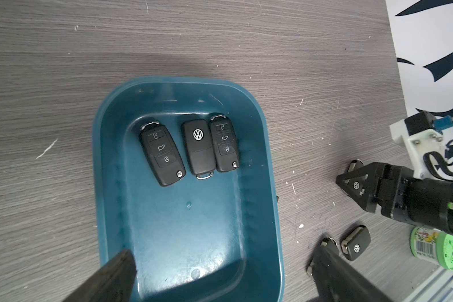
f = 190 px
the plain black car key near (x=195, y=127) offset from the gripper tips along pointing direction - 15.3 centimeters
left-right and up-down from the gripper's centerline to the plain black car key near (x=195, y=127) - left by 3.0 centimeters / up by 1.0 centimeters
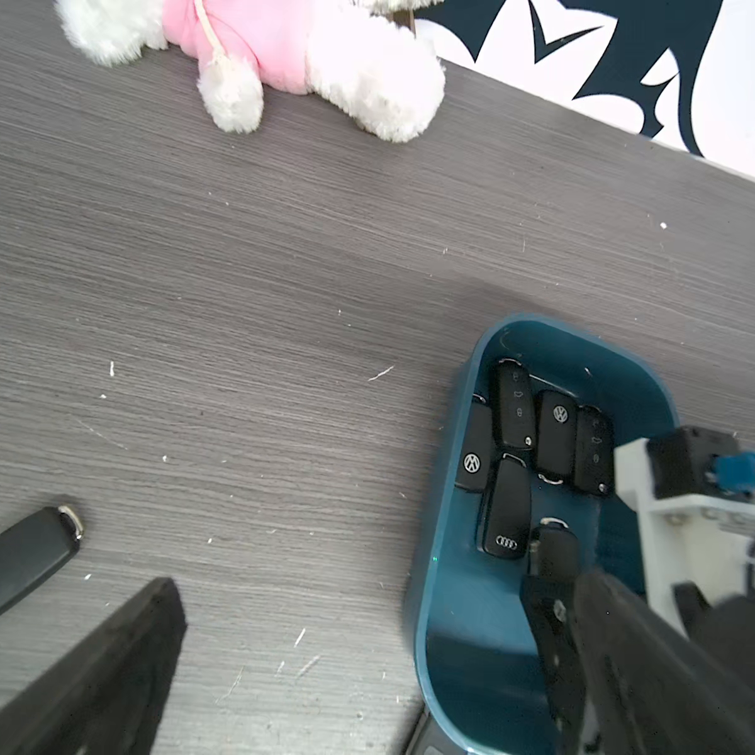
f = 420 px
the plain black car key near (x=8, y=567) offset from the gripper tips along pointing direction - 9.7 centimeters
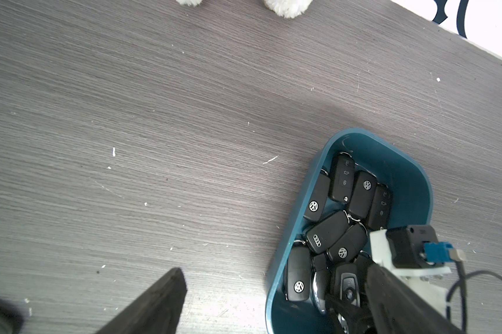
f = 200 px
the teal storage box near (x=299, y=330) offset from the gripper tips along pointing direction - 6.5 centimeters
